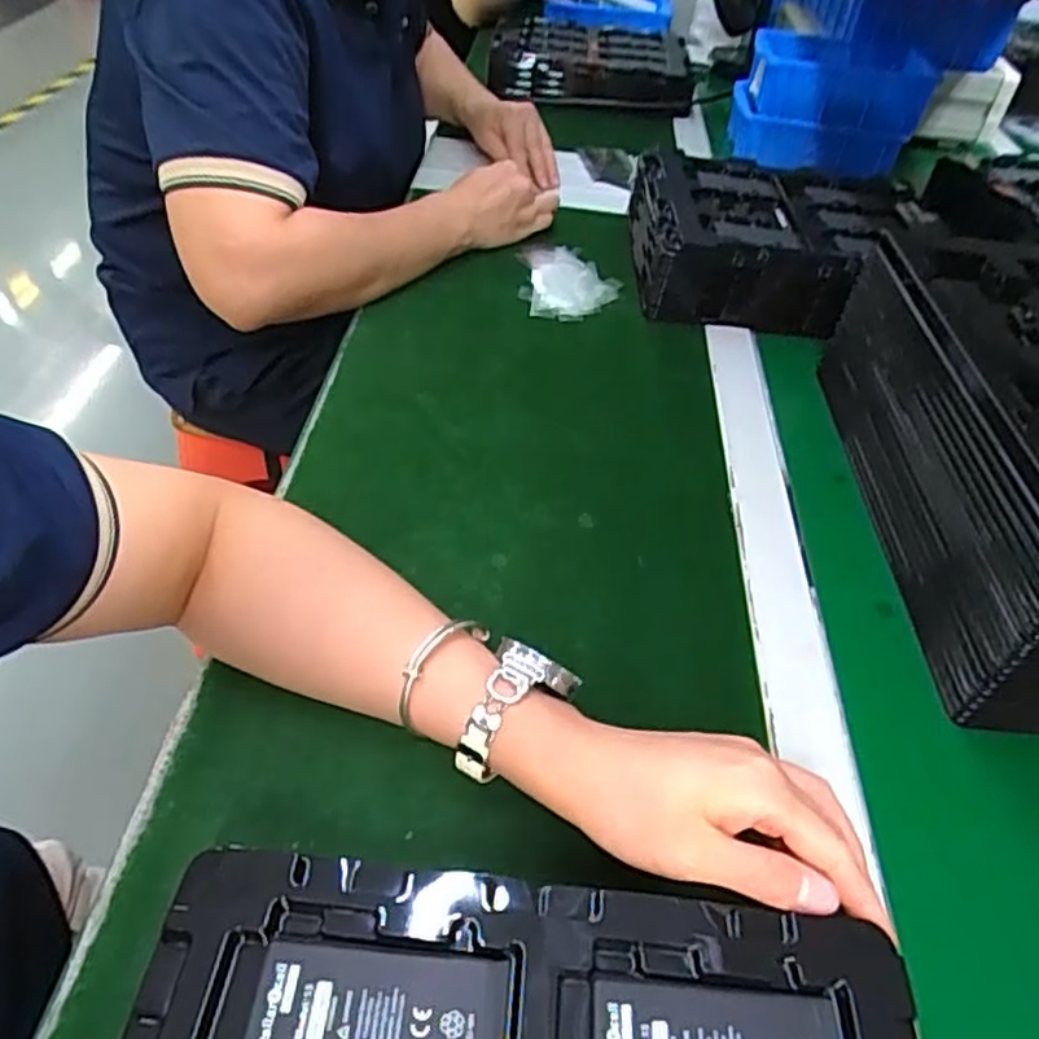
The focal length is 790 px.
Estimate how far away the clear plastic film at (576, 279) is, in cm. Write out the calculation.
Edges: (521, 288), (620, 288)
Actual size ≈ 9.3 cm
Size in the image = 620 - 521 = 99 px
Distance from the camera = focal length × actual size / size in the image = 790 × 9.3 / 99 = 74.2 cm
